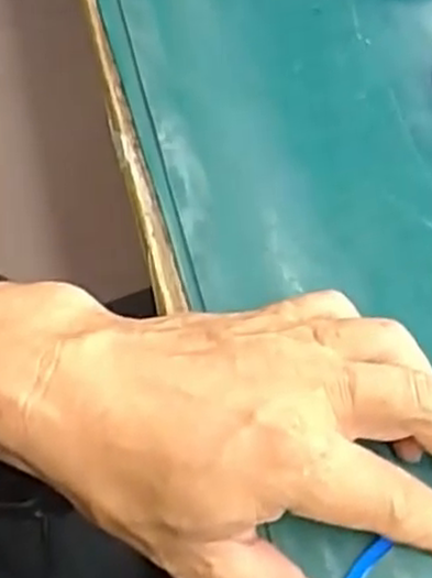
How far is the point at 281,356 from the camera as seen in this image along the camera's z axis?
274mm

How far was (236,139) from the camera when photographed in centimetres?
35.3

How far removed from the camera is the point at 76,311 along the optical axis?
0.29m

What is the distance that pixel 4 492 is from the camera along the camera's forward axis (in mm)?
315

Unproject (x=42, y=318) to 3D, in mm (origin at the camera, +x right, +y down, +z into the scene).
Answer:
(-58, 9, 281)

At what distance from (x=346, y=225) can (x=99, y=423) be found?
13.7 centimetres

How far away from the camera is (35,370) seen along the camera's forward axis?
0.880 ft

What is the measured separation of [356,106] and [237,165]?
67 millimetres

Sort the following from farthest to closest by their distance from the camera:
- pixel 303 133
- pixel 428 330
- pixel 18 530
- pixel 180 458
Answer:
1. pixel 18 530
2. pixel 303 133
3. pixel 428 330
4. pixel 180 458

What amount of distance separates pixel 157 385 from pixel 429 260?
5.27 inches

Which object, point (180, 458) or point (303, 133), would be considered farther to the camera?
point (303, 133)

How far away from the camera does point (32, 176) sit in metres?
1.04

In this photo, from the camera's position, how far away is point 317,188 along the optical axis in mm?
346

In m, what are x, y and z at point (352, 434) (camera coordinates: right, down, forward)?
(0.046, 0.048, 0.273)

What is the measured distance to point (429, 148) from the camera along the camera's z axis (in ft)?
1.16

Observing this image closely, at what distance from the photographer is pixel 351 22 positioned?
37.7cm

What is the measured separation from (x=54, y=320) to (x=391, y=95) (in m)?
0.19

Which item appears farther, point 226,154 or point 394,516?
point 226,154

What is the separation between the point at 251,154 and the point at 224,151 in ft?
0.04

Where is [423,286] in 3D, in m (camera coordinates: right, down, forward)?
(0.087, -0.001, 0.326)

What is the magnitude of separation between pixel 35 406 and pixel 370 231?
0.502 feet

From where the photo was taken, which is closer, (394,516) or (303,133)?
(394,516)

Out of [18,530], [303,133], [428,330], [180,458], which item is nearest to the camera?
[180,458]
